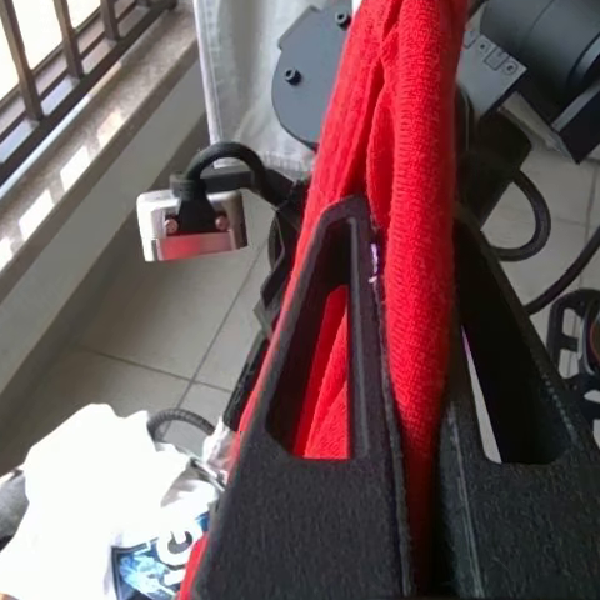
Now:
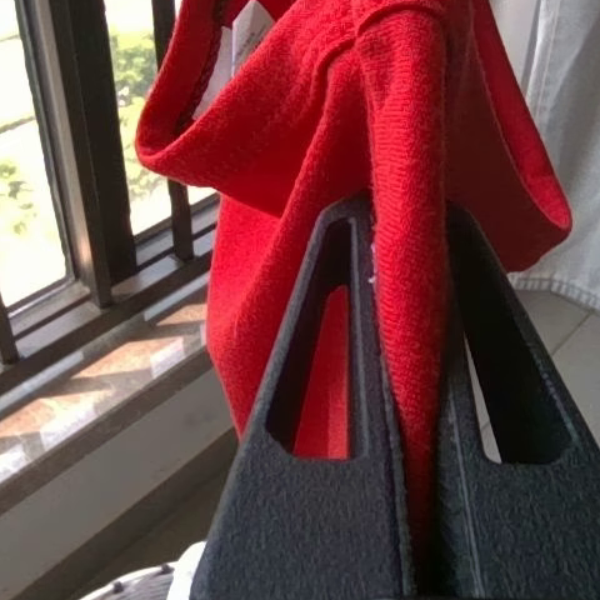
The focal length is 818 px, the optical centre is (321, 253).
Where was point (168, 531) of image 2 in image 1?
[4, 451]
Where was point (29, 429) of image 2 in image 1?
out of view
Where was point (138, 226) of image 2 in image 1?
out of view
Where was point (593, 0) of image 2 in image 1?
out of view
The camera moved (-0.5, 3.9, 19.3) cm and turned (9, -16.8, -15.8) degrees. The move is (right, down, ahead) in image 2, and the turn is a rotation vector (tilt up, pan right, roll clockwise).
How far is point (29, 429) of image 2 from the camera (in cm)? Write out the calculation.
In image 1: out of view, so can't triangulate
Estimated depth ≈ 90.3 cm
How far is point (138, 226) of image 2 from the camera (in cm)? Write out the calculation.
In image 1: out of view, so can't triangulate
Estimated depth ≈ 102.9 cm
